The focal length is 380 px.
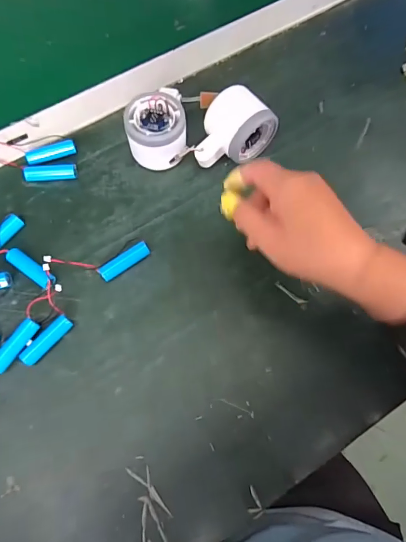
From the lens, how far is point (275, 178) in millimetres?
294

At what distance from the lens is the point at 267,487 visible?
308 mm

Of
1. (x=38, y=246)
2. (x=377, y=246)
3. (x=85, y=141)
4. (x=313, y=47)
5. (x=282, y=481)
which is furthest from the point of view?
(x=313, y=47)

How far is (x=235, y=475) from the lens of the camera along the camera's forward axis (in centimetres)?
31.0

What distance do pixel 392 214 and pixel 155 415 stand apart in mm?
306

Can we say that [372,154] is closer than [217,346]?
No

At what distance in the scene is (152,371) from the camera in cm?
33.5

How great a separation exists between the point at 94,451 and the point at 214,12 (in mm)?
853

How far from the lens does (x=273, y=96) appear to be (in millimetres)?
439

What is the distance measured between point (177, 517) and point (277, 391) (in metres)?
0.128

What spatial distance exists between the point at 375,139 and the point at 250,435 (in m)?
0.335

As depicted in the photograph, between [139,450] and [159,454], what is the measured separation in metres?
0.017

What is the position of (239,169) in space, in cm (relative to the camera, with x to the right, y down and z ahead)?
(3.2, -8.7, 32.8)

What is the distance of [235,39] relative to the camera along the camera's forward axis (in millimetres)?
459

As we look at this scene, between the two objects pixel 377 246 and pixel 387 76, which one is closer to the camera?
pixel 377 246

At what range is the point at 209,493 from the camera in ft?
1.001

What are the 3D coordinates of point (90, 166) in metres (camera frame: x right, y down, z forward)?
(-0.120, -0.111, 0.404)

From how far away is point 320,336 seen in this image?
352mm

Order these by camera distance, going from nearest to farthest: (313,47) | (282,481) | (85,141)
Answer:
1. (282,481)
2. (85,141)
3. (313,47)

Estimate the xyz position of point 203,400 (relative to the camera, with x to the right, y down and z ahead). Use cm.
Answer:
(0.1, 11.2, 32.9)

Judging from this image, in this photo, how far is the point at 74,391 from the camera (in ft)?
1.085

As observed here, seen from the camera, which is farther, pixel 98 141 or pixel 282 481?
pixel 98 141

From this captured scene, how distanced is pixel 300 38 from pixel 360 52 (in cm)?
7.4
